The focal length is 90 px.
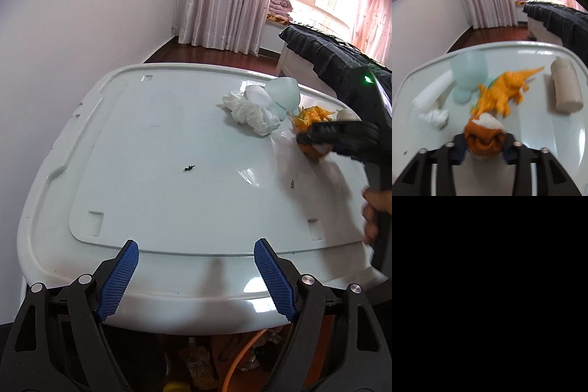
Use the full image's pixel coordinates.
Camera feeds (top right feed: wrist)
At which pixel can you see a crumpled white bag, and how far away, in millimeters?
[436,118], 115 millimeters

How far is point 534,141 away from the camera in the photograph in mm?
103

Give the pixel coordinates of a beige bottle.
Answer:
(565, 84)

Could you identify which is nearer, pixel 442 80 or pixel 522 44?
pixel 442 80

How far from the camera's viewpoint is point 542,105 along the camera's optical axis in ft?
0.42

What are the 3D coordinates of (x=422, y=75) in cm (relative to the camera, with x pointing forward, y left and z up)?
(23.8, 22.0, 7.9)

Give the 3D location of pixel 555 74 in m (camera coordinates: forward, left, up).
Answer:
(0.118, -0.105, 0.038)

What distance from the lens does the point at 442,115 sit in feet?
0.39

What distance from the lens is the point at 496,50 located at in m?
0.22

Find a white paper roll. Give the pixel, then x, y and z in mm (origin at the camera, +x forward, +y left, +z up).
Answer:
(430,93), at (118, 87, 8)

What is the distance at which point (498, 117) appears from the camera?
13.1 centimetres

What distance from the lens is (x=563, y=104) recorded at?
9.8 centimetres

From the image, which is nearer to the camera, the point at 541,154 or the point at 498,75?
the point at 541,154

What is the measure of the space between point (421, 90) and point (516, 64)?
241 mm

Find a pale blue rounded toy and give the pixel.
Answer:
(468, 72)

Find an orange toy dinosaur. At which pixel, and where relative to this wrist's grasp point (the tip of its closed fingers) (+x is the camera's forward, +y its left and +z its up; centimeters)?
(504,88), offset (-0.6, -2.6, 5.8)

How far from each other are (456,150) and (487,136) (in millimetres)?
33

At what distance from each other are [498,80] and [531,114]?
6.8cm

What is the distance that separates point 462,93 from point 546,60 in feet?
0.66

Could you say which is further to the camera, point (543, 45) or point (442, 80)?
point (543, 45)

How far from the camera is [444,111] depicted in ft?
0.42

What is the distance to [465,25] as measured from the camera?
118.5 cm
